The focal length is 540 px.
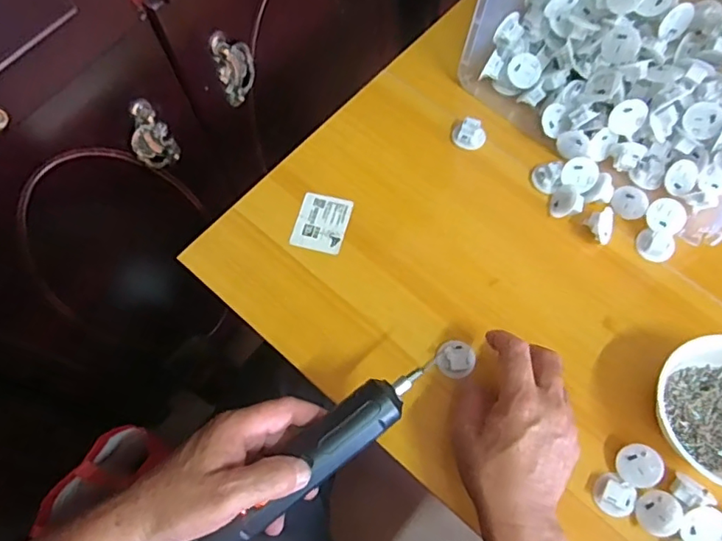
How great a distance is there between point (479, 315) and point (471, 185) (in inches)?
5.29

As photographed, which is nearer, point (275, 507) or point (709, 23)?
point (275, 507)

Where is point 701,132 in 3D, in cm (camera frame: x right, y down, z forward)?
(30.7, -12.3, 49.8)

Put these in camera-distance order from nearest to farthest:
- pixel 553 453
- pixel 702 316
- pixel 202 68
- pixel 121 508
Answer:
pixel 121 508 → pixel 553 453 → pixel 702 316 → pixel 202 68

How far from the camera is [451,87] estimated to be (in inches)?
22.88

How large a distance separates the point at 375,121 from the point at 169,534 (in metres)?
0.42

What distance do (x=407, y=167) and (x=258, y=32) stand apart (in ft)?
0.67

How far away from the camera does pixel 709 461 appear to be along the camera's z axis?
41.7cm

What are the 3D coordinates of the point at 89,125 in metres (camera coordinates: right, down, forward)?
(-0.232, -0.123, 0.476)

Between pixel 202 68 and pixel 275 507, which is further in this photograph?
pixel 202 68

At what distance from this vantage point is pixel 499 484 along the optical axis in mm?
361

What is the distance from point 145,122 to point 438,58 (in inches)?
12.01

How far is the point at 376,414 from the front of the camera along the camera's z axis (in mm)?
379

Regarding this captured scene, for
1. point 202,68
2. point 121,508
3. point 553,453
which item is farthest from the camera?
point 202,68

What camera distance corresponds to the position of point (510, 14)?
545mm

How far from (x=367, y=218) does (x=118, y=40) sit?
0.25 metres

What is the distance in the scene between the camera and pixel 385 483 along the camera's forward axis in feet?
2.86

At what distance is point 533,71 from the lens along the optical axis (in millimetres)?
550

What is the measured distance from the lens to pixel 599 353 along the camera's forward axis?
0.47 m

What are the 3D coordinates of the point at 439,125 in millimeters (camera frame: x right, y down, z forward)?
(80, -147, 568)

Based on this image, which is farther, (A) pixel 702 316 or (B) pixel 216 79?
(B) pixel 216 79

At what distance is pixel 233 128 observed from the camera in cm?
62.2

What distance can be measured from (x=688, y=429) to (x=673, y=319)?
0.10m
